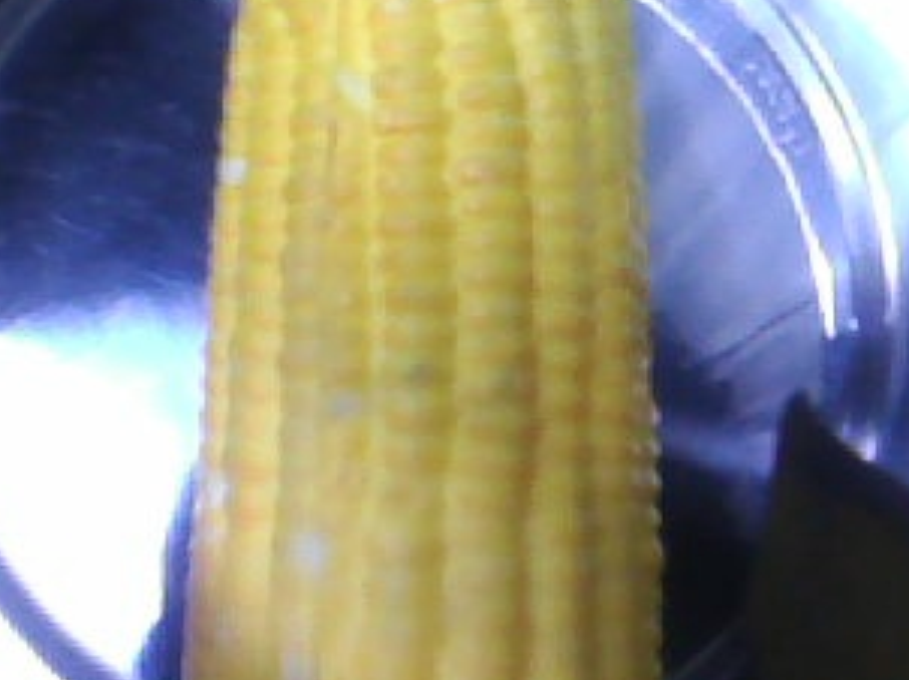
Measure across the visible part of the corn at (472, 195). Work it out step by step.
Physical size ≈ 3.5 cm
Endpoints: (218, 195), (639, 195)
Size in the image = 639 - 218 = 421 px
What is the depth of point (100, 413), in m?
0.187
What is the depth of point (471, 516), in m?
0.108
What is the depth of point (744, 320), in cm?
19.3
